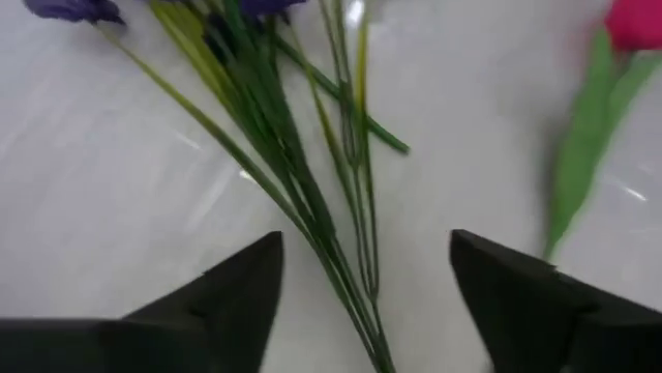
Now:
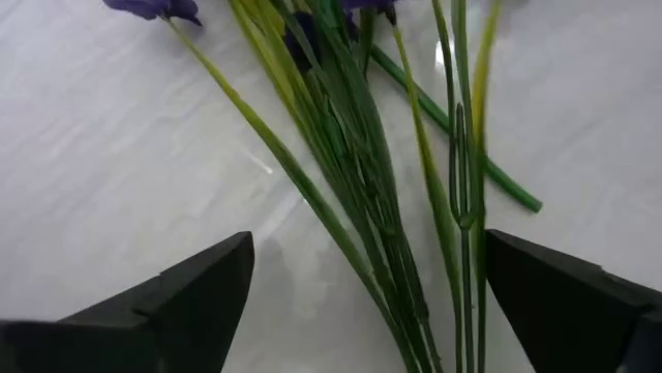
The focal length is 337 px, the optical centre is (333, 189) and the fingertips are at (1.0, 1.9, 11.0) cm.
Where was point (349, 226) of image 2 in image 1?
[276, 181]
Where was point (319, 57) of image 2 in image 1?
[234, 52]
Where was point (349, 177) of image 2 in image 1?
[271, 145]
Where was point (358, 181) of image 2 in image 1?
[279, 148]
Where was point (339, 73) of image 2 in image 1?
[251, 62]
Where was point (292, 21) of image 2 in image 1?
[209, 26]
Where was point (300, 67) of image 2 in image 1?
[220, 61]
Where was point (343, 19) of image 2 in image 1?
[249, 17]
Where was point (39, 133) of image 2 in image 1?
out of view
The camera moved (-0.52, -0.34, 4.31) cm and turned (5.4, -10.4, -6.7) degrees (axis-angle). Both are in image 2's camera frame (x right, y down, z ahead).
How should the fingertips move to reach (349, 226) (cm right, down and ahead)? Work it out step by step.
Match in image 1: (276, 181)
Lens distortion: small
Corrected for the turn = (276, 181) rotated by (-5.4, 10.4, 6.7) degrees = (337, 210)
Shift in y = 210 - 226 = -16 px
Pixels from centre = 210 - 189 = 21 px
Depth = (focal length * move down - pixels from centre * move ahead) / shift = (337 * (-0.34) - 21 * 4.31) / (-16) = (-114.58 - 90.51) / (-16) = -205.09 / (-16) = 12.8 cm
Right of the camera = (x - centre x) * depth / focal length = (349 - 333) * 12.8 / 337 = 0.6 cm
Down from the camera = (y - centre y) * depth / focal length = (226 - 189) * 12.8 / 337 = 1.4 cm
From the fingertips = (right, down, depth) - fingertips = (0.6, 1.4, 12.8) - (1.0, 1.9, 11.0) = (-0.4, -0.5, 1.8) cm
Between the fingers? no
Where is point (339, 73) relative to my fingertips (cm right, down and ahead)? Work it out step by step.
Match in image 1: (251, 62)
Lens distortion: small
Corrected for the turn = (251, 62) rotated by (-5.4, 10.4, 6.7) degrees = (328, 95)
Shift in y = 95 - 73 = 22 px
Pixels from centre = 95 - 189 = -94 px
Depth = (focal length * move down - pixels from centre * move ahead) / shift = (337 * (-0.34) - (-94) * 4.31) / 22 = (-114.58 - (-405.14)) / 22 = 290.56 / 22 = 13.2 cm
Right of the camera = (x - centre x) * depth / focal length = (339 - 333) * 13.2 / 337 = 0.2 cm
Down from the camera = (y - centre y) * depth / focal length = (73 - 189) * 13.2 / 337 = -4.5 cm
From the fingertips = (right, down, depth) - fingertips = (0.2, -4.5, 13.2) - (1.0, 1.9, 11.0) = (-0.8, -6.4, 2.2) cm
Between the fingers? no
